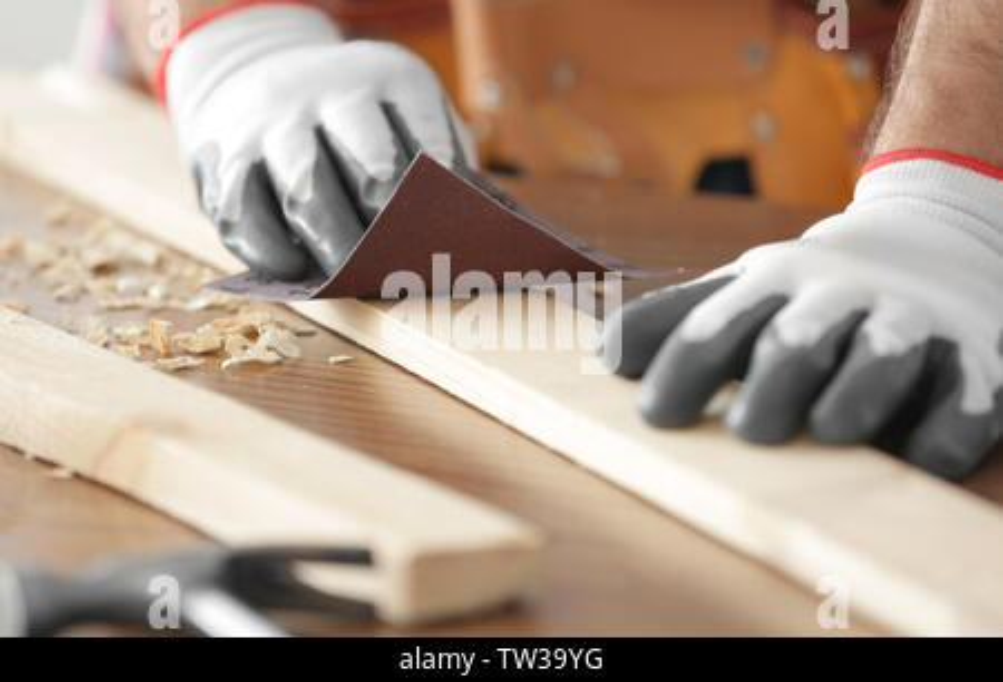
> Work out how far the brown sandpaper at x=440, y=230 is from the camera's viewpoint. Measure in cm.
90.6 centimetres
